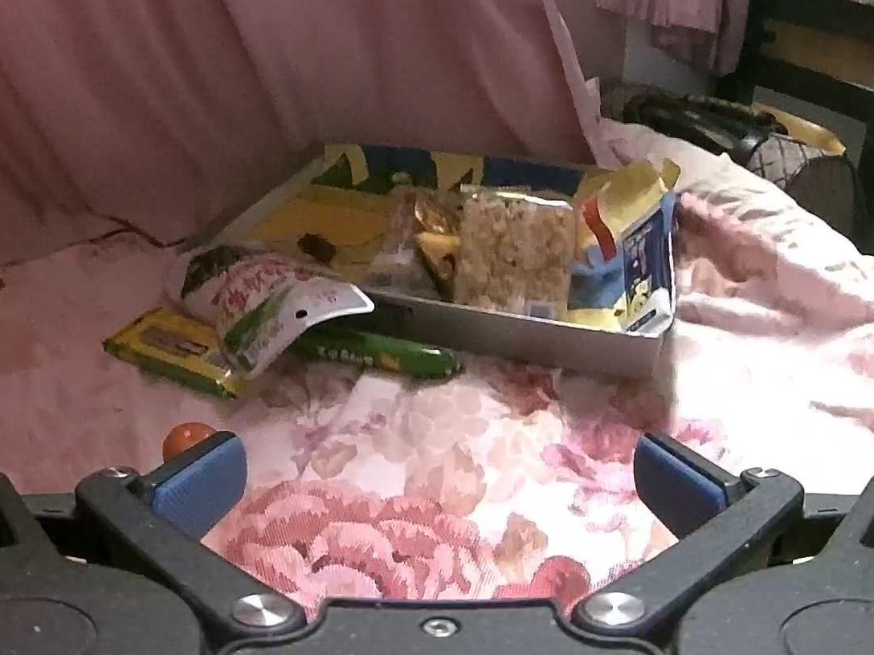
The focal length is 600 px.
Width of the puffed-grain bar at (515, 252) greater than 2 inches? Yep
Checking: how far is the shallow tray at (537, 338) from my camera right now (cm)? 35.5 centimetres
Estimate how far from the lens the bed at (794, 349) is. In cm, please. 37.5 centimetres
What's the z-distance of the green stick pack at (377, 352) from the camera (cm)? 35.5 centimetres
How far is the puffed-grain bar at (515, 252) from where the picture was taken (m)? 0.385 metres
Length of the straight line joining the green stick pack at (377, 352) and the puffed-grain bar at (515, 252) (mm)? 110 millimetres
